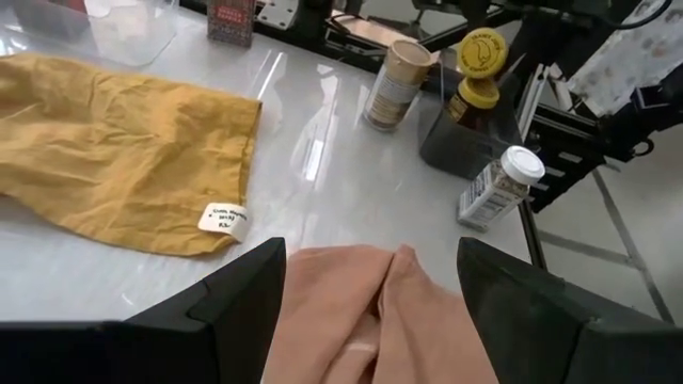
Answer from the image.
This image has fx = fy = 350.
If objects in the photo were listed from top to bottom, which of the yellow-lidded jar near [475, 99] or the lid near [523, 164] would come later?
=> The lid.
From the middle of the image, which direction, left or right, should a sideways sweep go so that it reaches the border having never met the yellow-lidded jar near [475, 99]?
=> Left.
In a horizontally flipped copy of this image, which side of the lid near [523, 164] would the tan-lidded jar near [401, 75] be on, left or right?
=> Right.
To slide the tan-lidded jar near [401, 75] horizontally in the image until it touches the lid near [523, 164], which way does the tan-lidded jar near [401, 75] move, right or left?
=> Right.
